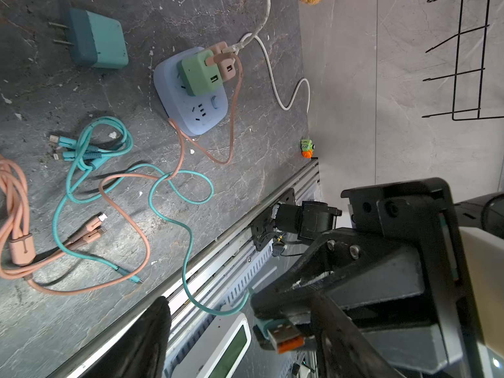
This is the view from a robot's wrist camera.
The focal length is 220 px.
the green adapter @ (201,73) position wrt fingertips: 1.8in left; 3.3in up; 8.5in forward.
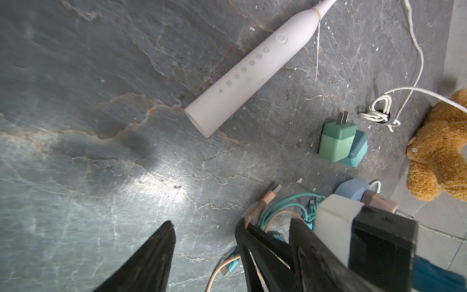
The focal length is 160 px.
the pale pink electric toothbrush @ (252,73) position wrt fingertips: 0.6in right; 2.9in up; 2.4in forward.
